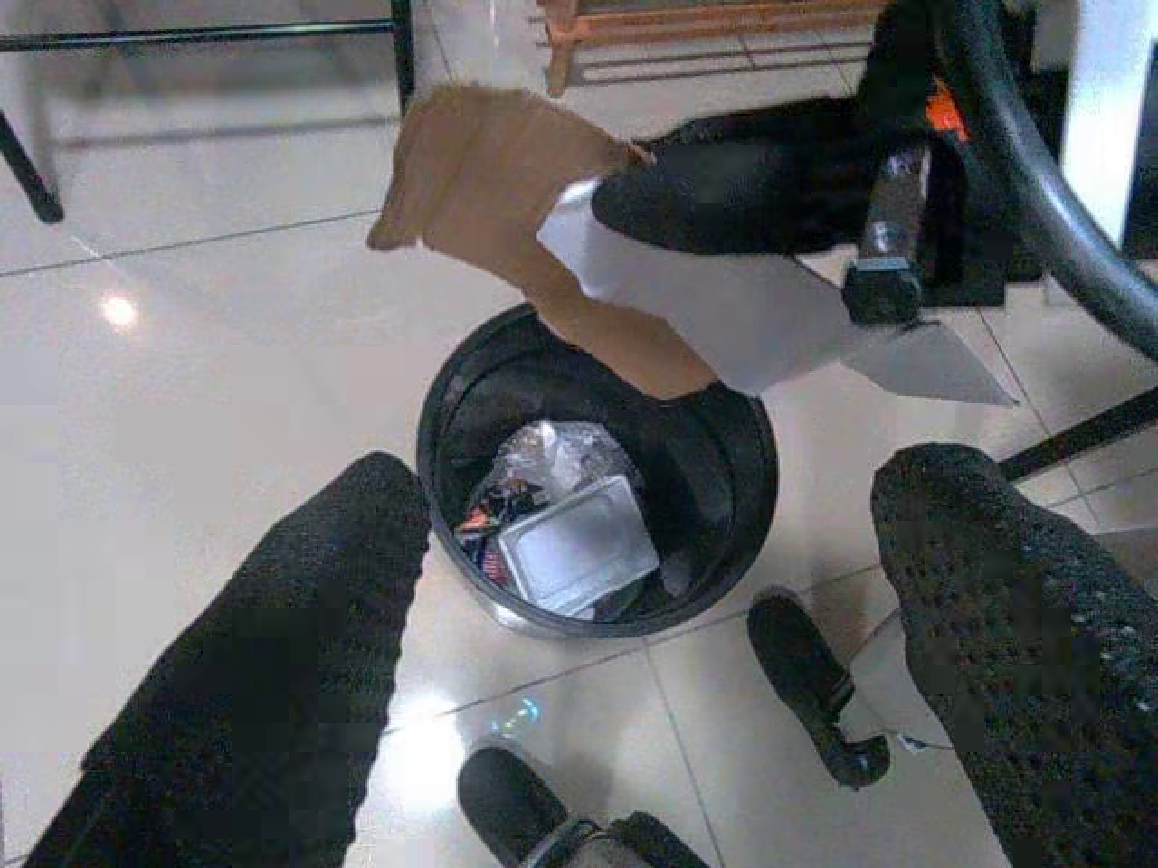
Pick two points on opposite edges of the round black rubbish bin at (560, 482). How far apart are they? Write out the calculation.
Real size ~ 23.9 cm
Opposite edges: (419, 424), (750, 562)
Apparent size = sqrt((750 - 419)**2 + (562 - 424)**2) = 359 px
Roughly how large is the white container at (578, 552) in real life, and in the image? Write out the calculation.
Real size ~ 13.2 cm
Opposite edges: (517, 583), (641, 521)
Apparent size = sqrt((641 - 517)**2 + (583 - 521)**2) = 139 px
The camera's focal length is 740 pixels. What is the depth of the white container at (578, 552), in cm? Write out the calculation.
Depth = focal length * real size / apparent size = 740 * 13.2 / 139 = 70.3 cm
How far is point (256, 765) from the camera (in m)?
0.06
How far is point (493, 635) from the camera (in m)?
0.68
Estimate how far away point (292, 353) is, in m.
0.74
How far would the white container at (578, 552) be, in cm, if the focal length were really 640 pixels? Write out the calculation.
Depth = focal length * real size / apparent size = 640 * 13.2 / 139 = 60.8 cm
